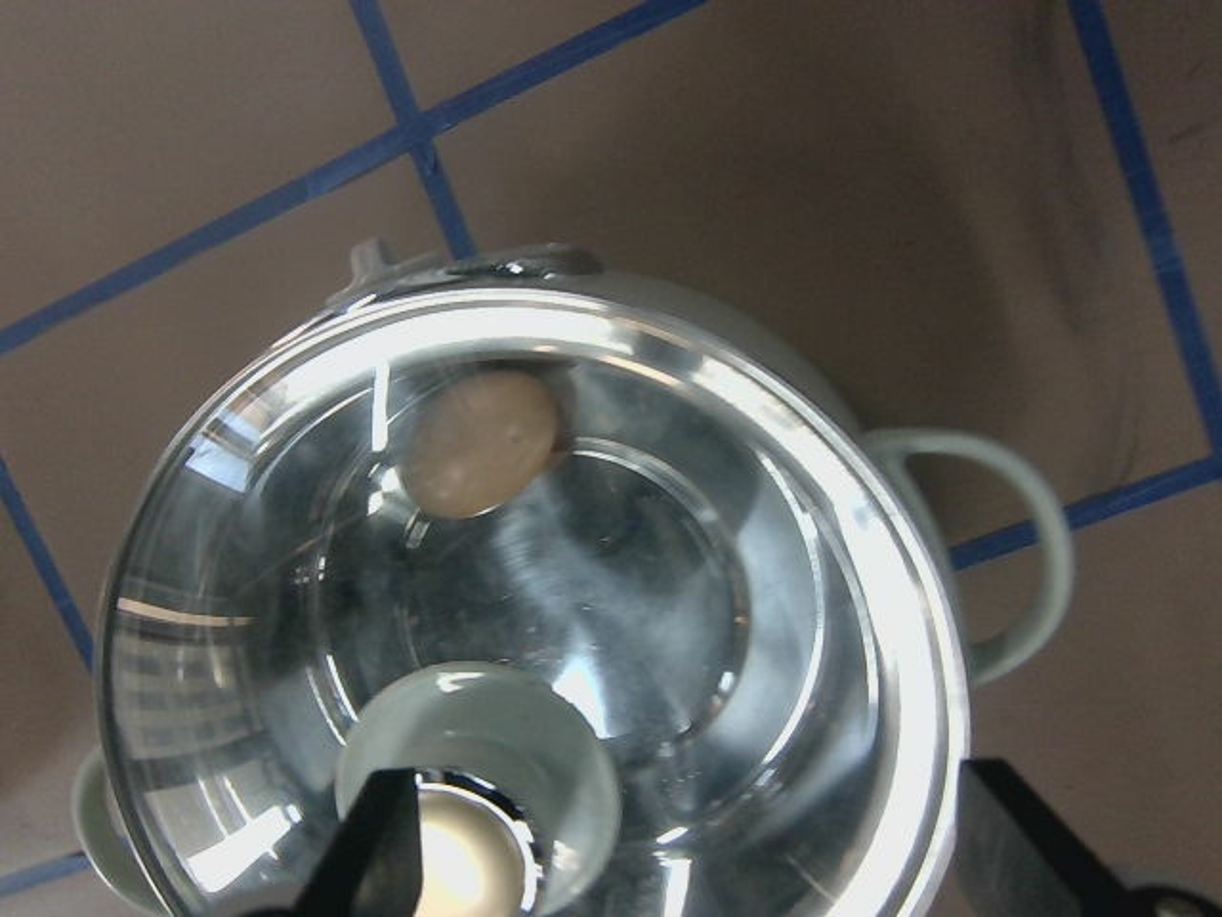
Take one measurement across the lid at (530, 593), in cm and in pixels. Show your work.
True size ≈ 25.5 cm
Edge pixels: (110, 592), (944, 595)
Size in pixels = √((944 - 110)² + (595 - 592)²) = 834 px
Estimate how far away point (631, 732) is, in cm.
33.4
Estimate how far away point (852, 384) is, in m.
0.367
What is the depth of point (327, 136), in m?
0.373
